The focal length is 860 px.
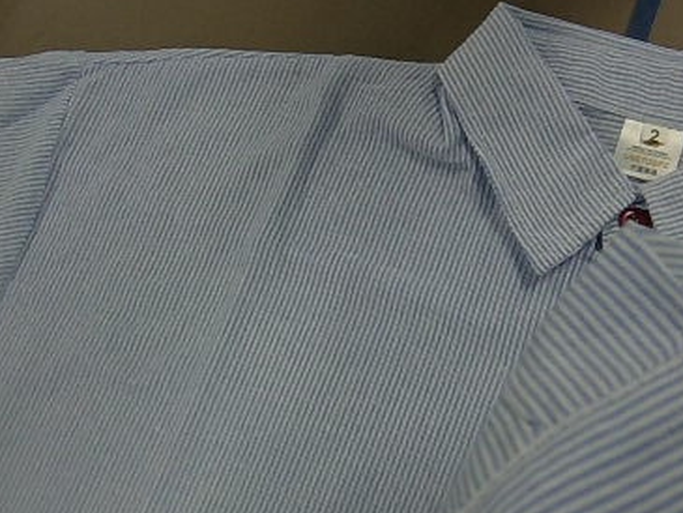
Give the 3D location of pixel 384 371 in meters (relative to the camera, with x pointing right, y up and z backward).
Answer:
(0.018, -0.047, -0.356)

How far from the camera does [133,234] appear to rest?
39.8cm

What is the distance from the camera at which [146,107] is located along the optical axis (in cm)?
41.6

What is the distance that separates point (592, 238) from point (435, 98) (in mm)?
93

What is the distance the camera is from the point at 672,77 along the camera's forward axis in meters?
0.367

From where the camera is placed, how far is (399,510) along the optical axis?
1.107 feet

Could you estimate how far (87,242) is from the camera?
0.401 m

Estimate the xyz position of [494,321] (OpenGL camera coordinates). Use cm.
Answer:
(6.3, -2.7, -35.3)

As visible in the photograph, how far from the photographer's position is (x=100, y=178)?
1.342ft

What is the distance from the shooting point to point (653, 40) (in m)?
0.377

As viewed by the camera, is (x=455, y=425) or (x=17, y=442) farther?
(x=17, y=442)

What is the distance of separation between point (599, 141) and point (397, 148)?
0.087 m

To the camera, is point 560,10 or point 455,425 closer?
point 455,425

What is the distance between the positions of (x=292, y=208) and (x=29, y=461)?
0.512 feet

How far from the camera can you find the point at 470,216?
37.1 centimetres

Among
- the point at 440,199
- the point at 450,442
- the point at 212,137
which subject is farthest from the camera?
the point at 212,137

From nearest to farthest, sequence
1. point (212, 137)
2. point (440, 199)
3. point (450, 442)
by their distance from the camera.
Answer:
point (450, 442) → point (440, 199) → point (212, 137)

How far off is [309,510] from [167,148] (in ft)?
0.583

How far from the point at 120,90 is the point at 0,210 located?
80mm

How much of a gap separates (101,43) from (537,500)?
0.350m

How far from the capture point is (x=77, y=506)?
0.363 metres

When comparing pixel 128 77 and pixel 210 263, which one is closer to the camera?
pixel 210 263

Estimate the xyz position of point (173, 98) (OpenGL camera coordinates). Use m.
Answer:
(-0.080, 0.075, -0.414)
